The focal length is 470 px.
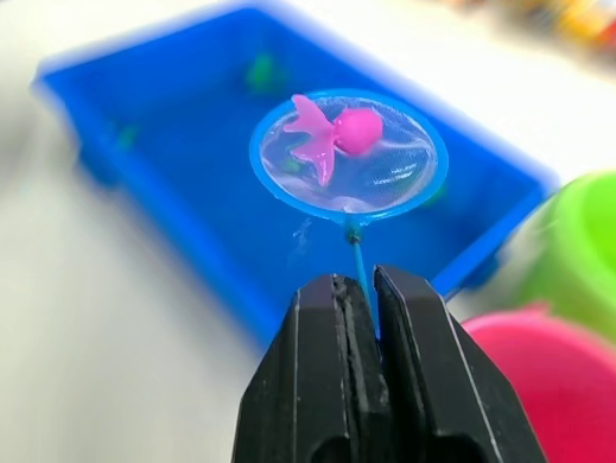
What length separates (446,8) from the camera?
1.830ft

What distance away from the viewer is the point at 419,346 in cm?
6.4

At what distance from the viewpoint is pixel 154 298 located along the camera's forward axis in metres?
0.286

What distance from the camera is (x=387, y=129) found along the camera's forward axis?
0.633 ft

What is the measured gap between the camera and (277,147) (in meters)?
0.189

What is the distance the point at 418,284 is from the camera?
3.04 inches

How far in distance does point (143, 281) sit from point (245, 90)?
7.40 inches

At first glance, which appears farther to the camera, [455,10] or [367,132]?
[455,10]

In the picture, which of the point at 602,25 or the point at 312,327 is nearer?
the point at 312,327

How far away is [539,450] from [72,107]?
0.325 m

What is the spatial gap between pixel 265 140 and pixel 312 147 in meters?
0.020

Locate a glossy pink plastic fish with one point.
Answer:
[334,137]

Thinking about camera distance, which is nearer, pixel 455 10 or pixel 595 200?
pixel 595 200

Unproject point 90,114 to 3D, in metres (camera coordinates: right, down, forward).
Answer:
(-0.138, -0.074, 0.302)

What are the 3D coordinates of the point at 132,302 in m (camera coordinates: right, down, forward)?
(-0.106, 0.043, 0.284)

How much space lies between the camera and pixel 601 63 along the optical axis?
0.485 meters

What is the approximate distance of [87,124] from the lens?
300 mm

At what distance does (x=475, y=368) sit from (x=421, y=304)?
0.043 ft
